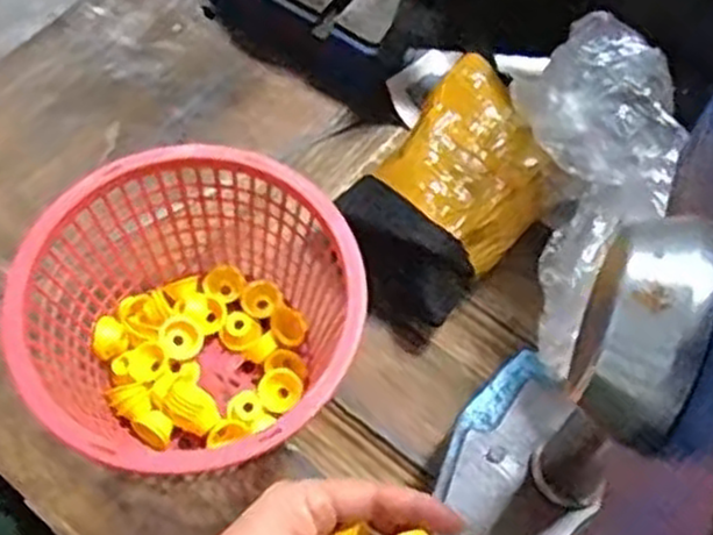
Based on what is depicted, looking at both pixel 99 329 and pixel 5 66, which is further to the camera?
pixel 5 66

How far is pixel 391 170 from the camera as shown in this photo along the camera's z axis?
509 mm

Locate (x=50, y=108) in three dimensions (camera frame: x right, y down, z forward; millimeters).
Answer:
(-208, -108, 596)

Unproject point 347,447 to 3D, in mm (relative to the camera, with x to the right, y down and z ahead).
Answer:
(-5, 103, 502)

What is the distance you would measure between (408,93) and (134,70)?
194 millimetres

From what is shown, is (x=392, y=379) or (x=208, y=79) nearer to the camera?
(x=392, y=379)

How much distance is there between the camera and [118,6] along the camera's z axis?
2.102 ft

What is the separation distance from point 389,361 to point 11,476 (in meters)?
0.223

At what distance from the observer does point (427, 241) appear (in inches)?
19.79

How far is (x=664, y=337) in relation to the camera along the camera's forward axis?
0.158 metres

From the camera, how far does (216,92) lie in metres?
0.614

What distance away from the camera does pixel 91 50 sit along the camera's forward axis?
624 millimetres

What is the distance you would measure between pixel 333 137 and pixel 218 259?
125 mm

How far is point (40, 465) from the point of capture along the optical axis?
48.9cm

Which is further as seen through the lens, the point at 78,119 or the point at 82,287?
the point at 78,119

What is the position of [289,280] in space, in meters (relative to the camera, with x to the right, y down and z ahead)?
(-0.040, 0.008, 0.519)

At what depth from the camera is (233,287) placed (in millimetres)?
535

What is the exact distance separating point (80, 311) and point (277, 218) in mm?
119

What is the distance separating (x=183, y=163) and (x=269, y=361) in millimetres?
123

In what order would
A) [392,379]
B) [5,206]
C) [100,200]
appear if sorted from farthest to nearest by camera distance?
[5,206] > [392,379] > [100,200]

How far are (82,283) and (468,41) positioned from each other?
0.278m

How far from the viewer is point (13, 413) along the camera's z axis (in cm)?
49.9

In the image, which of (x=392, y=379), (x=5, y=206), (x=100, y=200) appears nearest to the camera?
(x=100, y=200)
